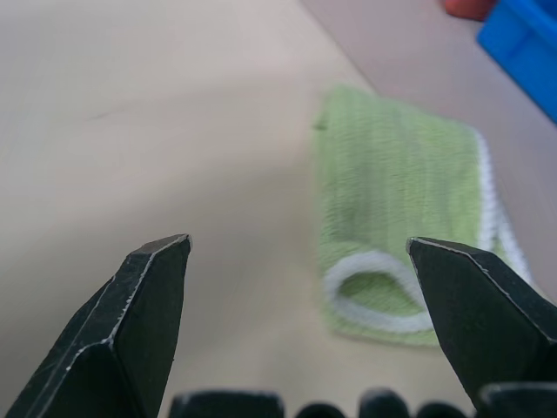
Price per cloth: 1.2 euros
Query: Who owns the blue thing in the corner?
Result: Can't tell from the photo.
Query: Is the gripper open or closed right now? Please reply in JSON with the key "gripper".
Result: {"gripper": "open"}
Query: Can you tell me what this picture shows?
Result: A robot gripper's dark jaws are above a pale surface with a folded green cloth with white edging on it, and part of a blue object shows in the top right corner.
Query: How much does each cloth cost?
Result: Each cloth costs 1.2 euros.
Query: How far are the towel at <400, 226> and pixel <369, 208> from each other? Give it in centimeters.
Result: 2.1
